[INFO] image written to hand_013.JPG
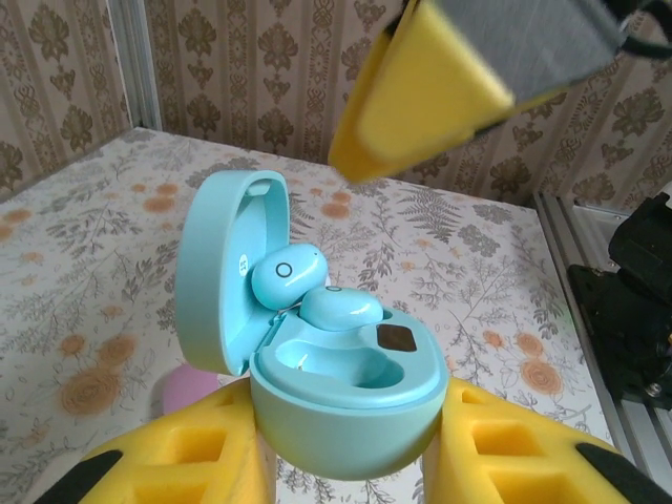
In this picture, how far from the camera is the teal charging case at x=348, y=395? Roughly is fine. Approximately 0.07 m.
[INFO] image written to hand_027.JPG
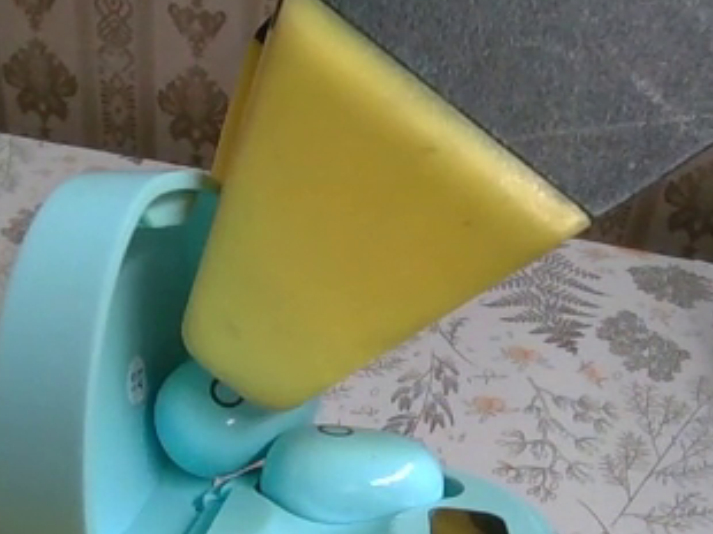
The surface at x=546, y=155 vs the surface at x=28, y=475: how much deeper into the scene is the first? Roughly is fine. About 0.02 m.
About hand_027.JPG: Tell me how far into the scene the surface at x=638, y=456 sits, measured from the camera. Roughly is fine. That's 0.48 m.
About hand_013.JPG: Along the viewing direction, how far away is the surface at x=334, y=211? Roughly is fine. About 0.58 m from the camera.
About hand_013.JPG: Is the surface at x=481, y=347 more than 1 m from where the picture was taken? no
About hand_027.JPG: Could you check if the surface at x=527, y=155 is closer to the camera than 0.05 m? no
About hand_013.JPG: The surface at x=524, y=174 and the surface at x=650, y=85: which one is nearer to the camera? It's the surface at x=650, y=85.
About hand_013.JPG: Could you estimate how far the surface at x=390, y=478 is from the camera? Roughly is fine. 0.30 m.
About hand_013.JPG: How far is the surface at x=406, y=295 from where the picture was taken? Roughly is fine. About 0.46 m.
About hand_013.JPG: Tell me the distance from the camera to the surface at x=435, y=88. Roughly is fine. Around 0.11 m.
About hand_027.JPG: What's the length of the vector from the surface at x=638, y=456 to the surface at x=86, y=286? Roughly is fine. Best guess: 0.46 m.
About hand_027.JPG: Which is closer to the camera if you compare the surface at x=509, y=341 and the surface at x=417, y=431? That's the surface at x=417, y=431.
